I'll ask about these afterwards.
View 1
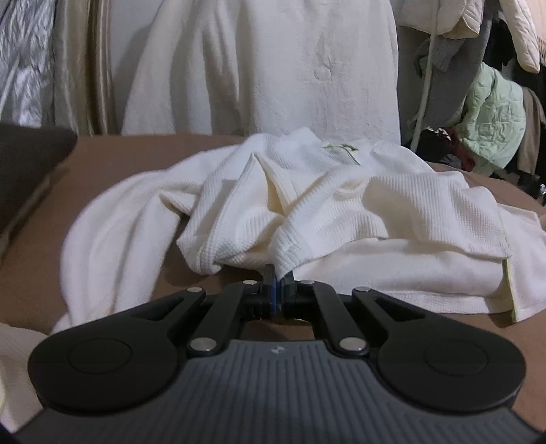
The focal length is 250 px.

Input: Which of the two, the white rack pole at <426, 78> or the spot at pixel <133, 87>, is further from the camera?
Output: The white rack pole at <426, 78>
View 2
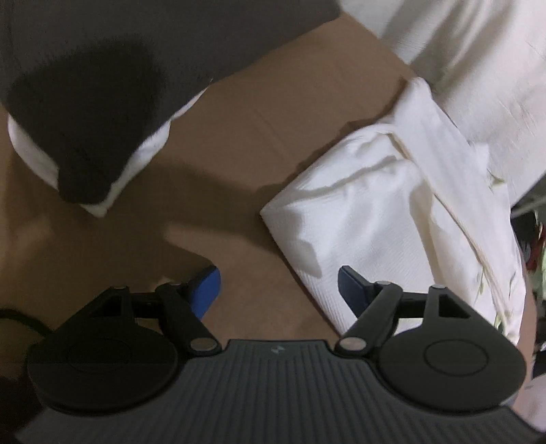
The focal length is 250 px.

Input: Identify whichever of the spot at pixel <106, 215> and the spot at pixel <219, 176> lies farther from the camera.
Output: The spot at pixel <219, 176>
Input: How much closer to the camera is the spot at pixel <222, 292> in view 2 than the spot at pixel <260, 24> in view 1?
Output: 340 millimeters
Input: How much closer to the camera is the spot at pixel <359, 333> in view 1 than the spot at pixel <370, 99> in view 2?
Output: 196 millimeters
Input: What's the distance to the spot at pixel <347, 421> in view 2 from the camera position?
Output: About 38 millimeters
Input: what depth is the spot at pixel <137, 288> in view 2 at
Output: About 120 millimeters
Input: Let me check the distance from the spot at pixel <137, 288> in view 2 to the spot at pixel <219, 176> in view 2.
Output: About 84 millimeters
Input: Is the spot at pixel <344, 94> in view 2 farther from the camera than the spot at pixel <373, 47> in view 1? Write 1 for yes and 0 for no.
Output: 0
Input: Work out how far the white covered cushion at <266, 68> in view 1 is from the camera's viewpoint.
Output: About 520 millimeters
